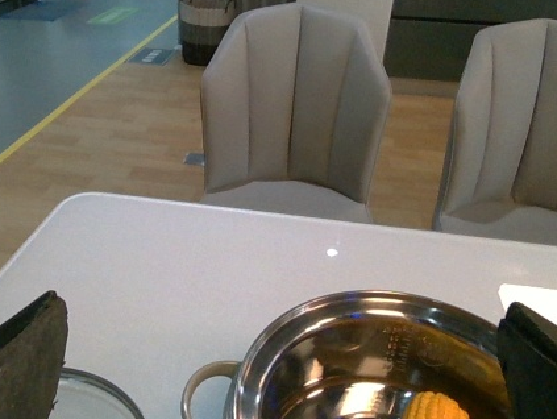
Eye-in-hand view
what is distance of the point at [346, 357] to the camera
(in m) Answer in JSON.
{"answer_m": 0.44}

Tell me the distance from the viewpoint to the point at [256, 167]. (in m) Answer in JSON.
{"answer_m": 1.50}

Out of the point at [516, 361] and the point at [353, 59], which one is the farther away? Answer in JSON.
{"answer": "point at [353, 59]"}

